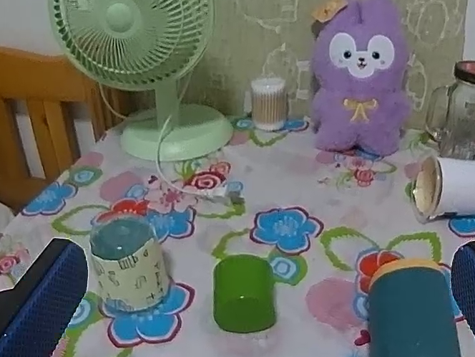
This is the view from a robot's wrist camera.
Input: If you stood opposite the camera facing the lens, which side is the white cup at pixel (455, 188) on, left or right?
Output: Left
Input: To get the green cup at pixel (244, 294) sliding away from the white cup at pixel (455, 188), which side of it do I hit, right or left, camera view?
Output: Right
